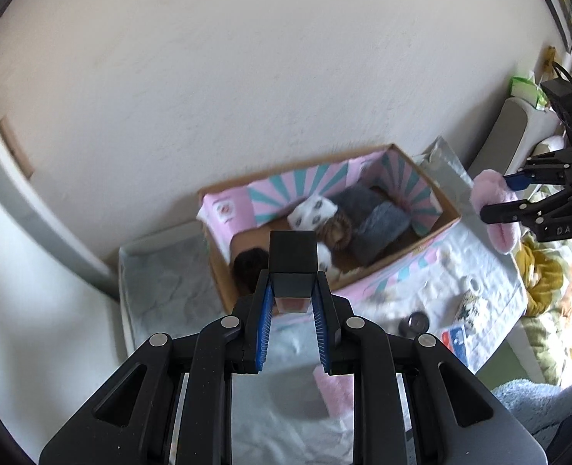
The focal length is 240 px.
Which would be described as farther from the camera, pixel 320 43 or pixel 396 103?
pixel 396 103

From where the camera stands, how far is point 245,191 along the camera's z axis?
0.295m

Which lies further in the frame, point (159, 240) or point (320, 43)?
point (159, 240)

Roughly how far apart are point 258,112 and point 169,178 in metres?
0.124

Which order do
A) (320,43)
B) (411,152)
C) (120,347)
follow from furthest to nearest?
(411,152)
(120,347)
(320,43)

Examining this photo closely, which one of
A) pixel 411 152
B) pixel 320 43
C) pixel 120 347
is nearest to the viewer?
pixel 320 43

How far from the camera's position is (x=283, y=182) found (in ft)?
1.035

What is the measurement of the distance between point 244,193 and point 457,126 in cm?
53.2

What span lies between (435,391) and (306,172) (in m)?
0.303

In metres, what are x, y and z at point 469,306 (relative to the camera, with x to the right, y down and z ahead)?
(0.310, 0.125, 0.297)

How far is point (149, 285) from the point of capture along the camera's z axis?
1.005ft

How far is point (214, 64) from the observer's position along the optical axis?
0.551ft

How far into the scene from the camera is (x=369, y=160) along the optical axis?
0.357m

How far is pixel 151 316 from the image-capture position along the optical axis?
28.1cm

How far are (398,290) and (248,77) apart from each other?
353 mm

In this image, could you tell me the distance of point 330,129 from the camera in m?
0.294

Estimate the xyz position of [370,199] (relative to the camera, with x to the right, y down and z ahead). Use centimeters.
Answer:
(12.9, -5.0, 34.4)

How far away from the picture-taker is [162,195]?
25.5 cm

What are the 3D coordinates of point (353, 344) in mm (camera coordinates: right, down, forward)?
(23, 39, 73)

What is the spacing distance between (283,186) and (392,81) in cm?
22.5

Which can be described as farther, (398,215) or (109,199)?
(398,215)

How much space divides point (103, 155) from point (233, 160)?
152 mm

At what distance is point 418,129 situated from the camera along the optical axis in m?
0.368
